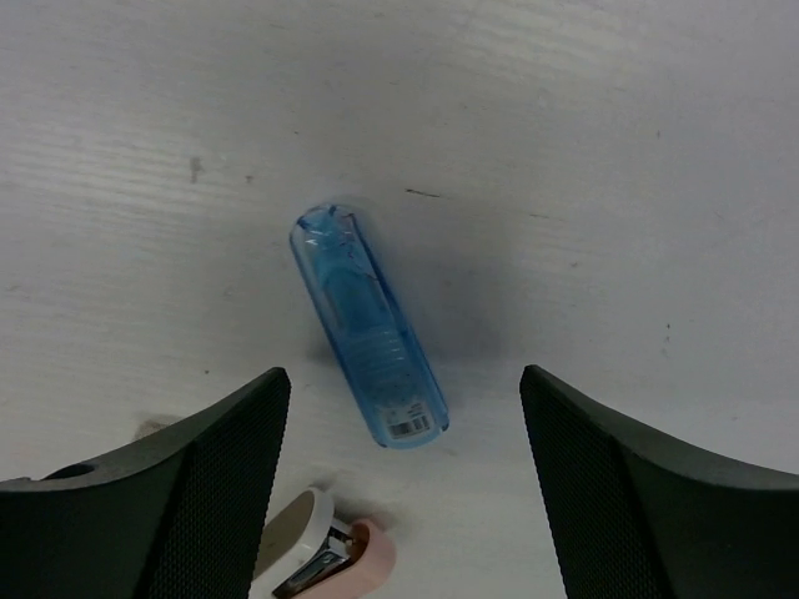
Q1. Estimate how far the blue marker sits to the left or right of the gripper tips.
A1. Left: 0.9 centimeters.

